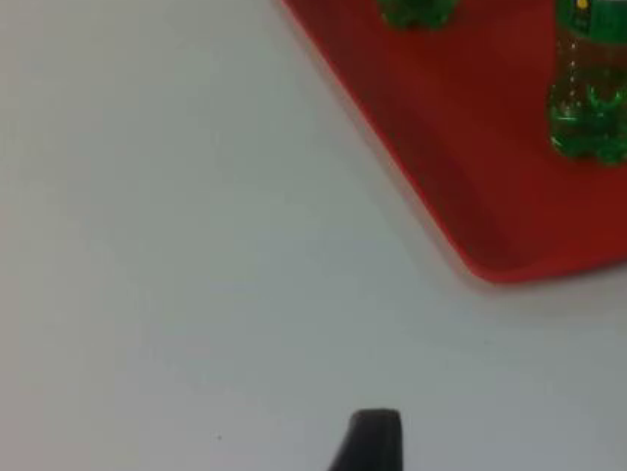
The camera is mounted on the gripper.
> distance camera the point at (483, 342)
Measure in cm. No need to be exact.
Roughly 46 cm.
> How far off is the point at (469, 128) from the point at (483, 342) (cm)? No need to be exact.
Roughly 15 cm.
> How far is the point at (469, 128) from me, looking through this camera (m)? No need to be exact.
Roughly 0.55 m.
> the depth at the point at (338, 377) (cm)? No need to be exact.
Roughly 46 cm.
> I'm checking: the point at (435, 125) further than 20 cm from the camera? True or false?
True.
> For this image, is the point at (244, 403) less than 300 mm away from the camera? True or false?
False.
